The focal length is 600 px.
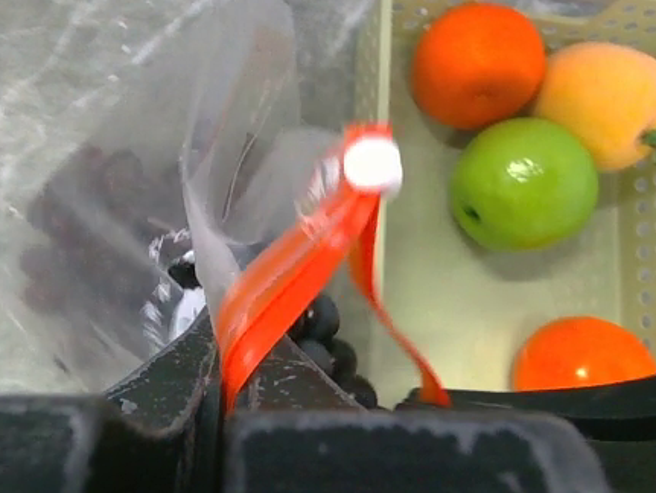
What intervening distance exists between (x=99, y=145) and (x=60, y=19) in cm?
8.7

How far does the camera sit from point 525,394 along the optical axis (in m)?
0.203

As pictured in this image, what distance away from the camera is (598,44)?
14.31 inches

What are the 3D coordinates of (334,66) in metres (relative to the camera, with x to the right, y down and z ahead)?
(0.004, -0.119, 0.390)

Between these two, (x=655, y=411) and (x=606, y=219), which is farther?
(x=606, y=219)

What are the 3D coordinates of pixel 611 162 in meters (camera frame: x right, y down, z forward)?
(0.168, -0.051, 0.371)

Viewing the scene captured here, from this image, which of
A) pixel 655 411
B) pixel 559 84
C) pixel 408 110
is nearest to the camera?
pixel 655 411

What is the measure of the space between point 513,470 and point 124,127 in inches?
13.43

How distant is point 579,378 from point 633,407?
0.196m

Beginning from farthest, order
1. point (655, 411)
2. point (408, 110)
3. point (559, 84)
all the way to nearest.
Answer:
point (408, 110) → point (559, 84) → point (655, 411)

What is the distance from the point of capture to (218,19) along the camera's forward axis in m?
0.366

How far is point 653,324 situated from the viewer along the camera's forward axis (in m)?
0.396

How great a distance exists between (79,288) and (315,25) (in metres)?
0.225

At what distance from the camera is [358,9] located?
39.9cm

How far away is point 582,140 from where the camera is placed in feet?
1.201

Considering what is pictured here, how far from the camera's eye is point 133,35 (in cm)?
35.8

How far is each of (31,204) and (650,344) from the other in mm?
392

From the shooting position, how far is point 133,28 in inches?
14.13

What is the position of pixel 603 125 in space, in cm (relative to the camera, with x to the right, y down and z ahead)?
(15.9, -7.1, 35.9)

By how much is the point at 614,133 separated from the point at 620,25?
0.078 metres

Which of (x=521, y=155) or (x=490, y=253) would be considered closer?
(x=521, y=155)

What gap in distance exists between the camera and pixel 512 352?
0.398m

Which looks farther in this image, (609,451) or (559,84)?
(559,84)
